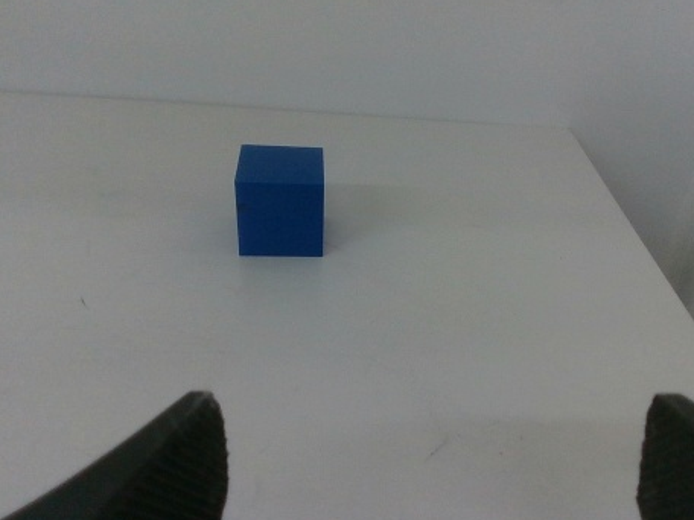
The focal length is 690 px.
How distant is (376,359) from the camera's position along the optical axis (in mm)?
353

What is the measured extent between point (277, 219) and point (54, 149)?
0.234m

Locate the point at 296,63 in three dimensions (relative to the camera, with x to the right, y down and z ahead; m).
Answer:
(-0.046, -0.177, 0.623)

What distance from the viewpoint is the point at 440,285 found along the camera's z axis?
41.6 centimetres

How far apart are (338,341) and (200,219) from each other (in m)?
0.158

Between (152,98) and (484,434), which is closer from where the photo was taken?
(484,434)

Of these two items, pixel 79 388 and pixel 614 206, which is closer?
pixel 79 388

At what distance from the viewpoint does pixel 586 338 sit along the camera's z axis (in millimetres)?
377

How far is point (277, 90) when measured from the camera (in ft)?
2.090

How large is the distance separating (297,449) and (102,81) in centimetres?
46.2

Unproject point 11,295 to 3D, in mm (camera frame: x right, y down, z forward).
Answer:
(-180, 19, 384)

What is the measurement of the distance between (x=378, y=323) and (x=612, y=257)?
182mm

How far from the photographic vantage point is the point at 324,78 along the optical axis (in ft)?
2.066

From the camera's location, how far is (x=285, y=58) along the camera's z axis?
0.621m

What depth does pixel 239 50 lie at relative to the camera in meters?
0.619

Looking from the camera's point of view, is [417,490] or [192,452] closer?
[192,452]

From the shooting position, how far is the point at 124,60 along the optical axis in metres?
0.626
